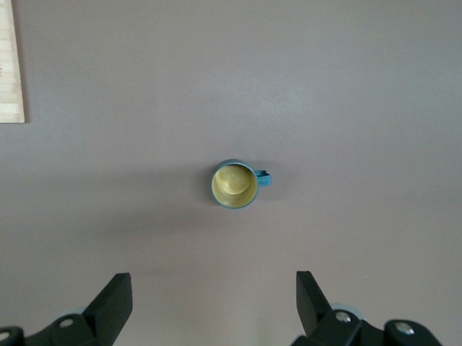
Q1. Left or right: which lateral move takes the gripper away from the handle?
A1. left

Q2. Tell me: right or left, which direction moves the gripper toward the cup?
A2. right

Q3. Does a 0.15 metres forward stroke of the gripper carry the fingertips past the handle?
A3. No

